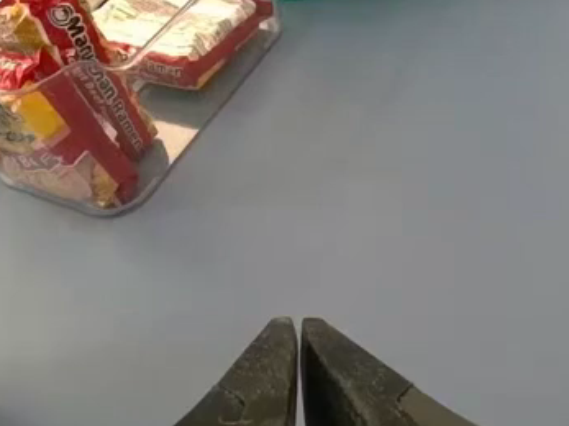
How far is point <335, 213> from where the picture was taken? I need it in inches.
The depth is 11.8 in.
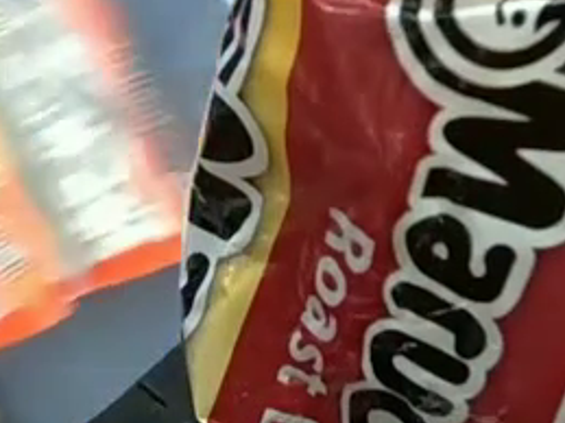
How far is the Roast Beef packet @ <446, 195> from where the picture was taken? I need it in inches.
The depth is 2.4 in.
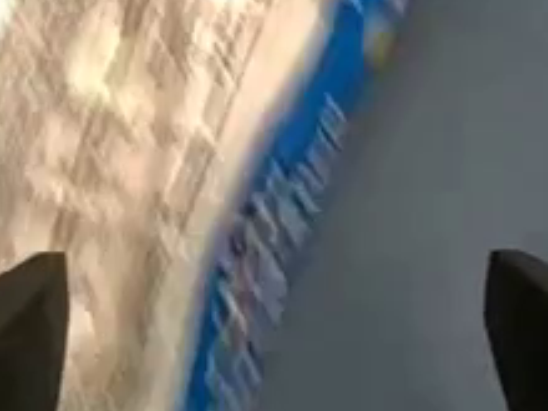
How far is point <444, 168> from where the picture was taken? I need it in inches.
The depth is 5.2 in.
